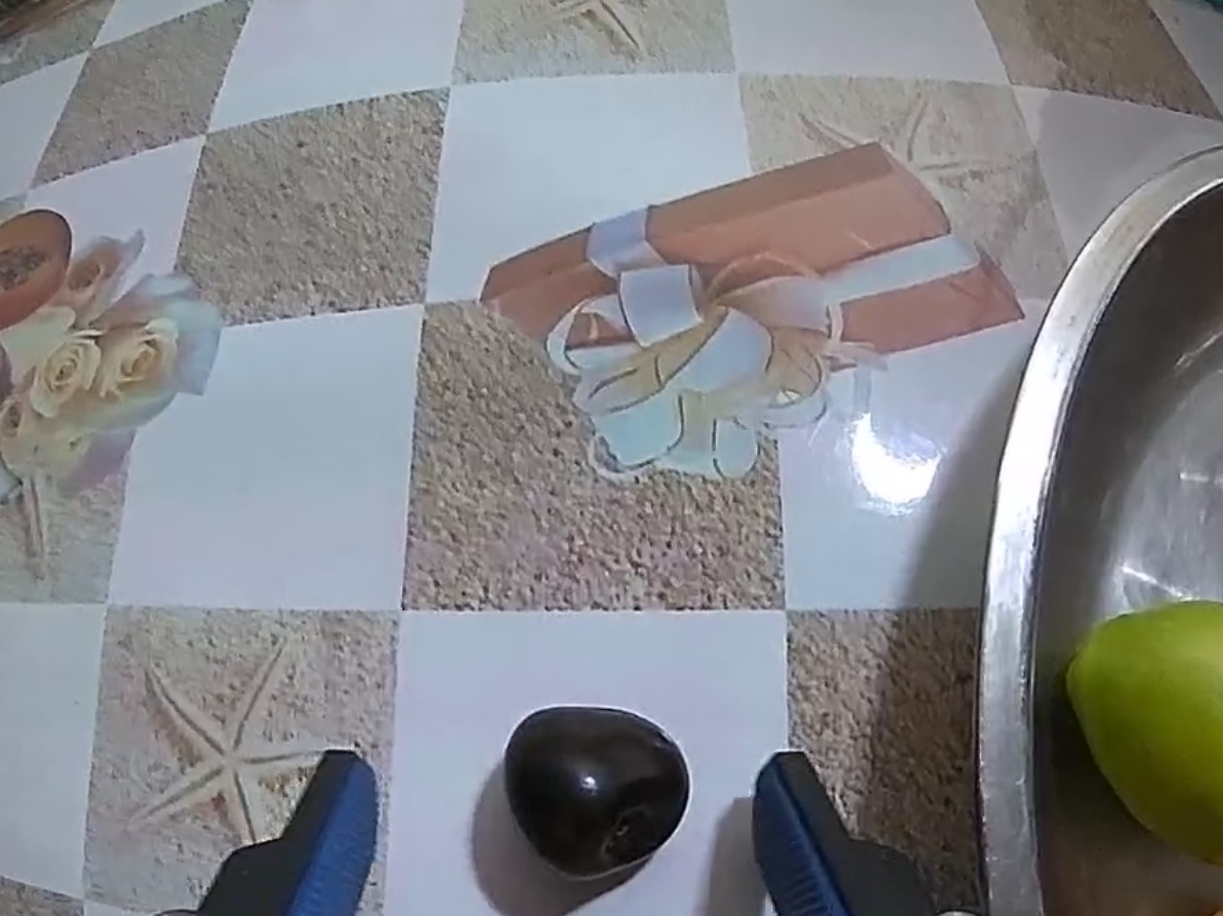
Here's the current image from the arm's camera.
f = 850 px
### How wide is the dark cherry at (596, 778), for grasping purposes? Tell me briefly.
1.0 in or so.

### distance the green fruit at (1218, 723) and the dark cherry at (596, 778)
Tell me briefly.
~3.6 in

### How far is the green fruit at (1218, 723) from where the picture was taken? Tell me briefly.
Depth: 3.6 in.

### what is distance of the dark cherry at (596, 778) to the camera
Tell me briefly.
Roughly 4.5 in from the viewpoint.

